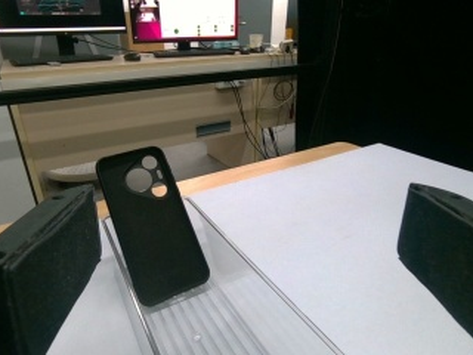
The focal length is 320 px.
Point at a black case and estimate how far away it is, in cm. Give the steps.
Position in the image: (163, 255)
Opposite edges: (129, 152), (176, 293)
Size in the image = sqrt((176 - 129)**2 + (293 - 152)**2) = 149 px
Actual size ~ 16.3 cm
Depth = focal length * actual size / size in the image = 320 * 16.3 / 149 = 35.0 cm
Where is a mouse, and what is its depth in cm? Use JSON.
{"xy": [130, 56], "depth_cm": 150.3}
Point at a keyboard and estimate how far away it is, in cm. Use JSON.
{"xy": [52, 59], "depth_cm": 149.2}
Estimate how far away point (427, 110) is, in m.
1.38
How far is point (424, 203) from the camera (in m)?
0.08
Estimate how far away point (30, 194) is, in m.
1.38
